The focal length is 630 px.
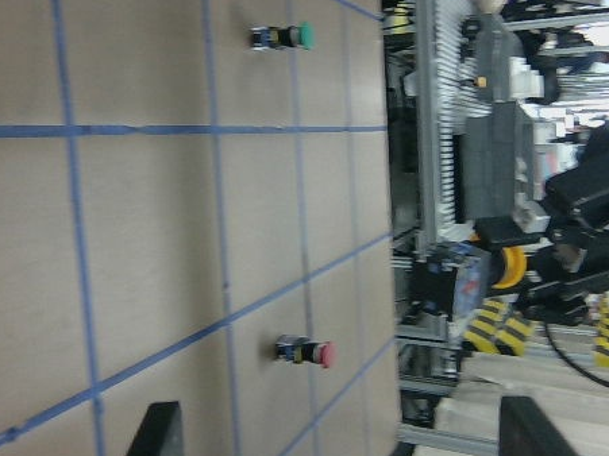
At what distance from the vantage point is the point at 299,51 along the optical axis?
0.97 m

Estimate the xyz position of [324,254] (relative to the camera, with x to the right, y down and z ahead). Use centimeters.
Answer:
(3.5, 4.5, 108.7)

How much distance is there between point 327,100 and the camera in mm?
1077

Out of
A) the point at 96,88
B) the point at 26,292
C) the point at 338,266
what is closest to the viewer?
the point at 26,292

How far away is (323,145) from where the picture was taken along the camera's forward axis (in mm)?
1072

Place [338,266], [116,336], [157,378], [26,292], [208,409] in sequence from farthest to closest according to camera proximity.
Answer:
[338,266] > [208,409] > [157,378] > [116,336] > [26,292]

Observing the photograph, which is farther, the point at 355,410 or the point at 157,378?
the point at 355,410

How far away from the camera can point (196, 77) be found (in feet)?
2.36

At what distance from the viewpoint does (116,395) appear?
2.030 ft

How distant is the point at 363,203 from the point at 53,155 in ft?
2.65

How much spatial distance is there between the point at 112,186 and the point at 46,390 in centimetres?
19.3

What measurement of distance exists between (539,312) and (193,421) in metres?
0.42

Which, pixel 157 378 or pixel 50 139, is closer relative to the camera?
pixel 50 139

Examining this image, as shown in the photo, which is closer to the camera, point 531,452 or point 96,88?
point 531,452

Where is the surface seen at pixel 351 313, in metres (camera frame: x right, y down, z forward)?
(0.090, 0.164, 1.212)

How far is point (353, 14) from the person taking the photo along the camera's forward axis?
118.5 centimetres

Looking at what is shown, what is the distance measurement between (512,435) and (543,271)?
0.37 m

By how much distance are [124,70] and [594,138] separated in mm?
431

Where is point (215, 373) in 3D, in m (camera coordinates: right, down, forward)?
(-0.111, 0.180, 0.784)

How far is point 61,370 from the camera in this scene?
1.811 feet

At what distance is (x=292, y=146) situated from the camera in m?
0.96

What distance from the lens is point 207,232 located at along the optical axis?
0.75m

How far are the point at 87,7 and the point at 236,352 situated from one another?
18.31 inches
